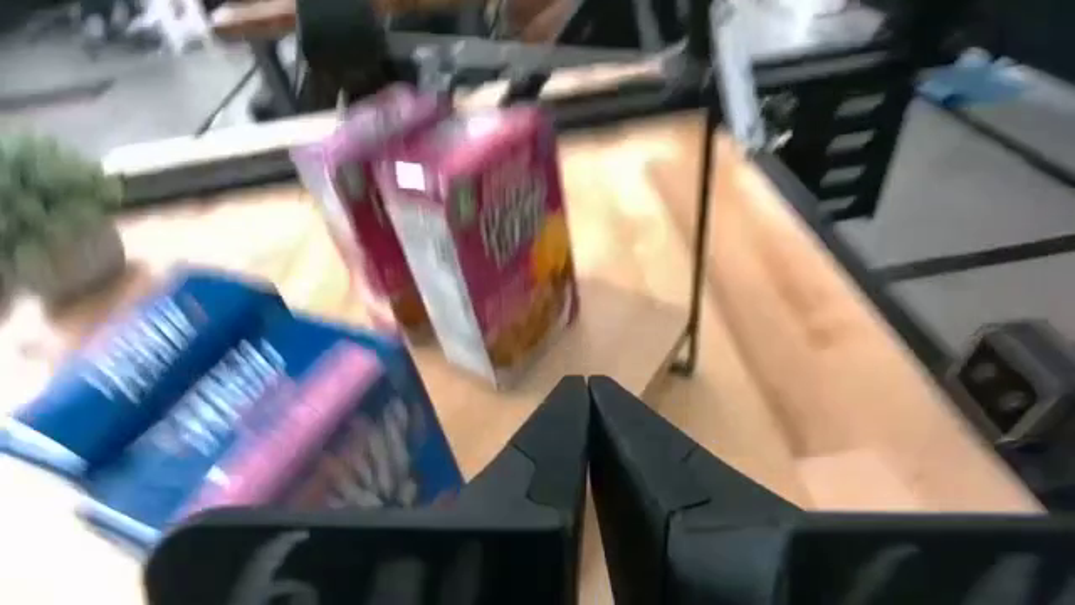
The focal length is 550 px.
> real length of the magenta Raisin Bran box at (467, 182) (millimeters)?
Approximately 126mm
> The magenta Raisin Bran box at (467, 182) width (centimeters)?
Approximately 8.0cm
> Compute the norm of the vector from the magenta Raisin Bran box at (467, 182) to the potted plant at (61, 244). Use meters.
Approximately 0.432m
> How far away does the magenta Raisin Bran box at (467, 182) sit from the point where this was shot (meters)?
Approximately 0.220m
